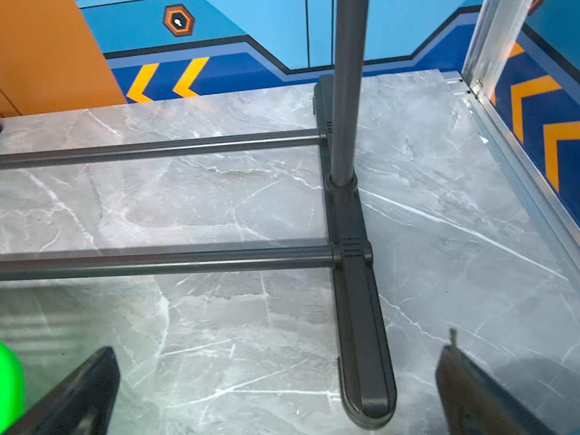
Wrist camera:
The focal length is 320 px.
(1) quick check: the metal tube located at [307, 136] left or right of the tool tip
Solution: right
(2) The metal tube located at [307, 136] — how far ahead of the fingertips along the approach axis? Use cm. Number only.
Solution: 32.1
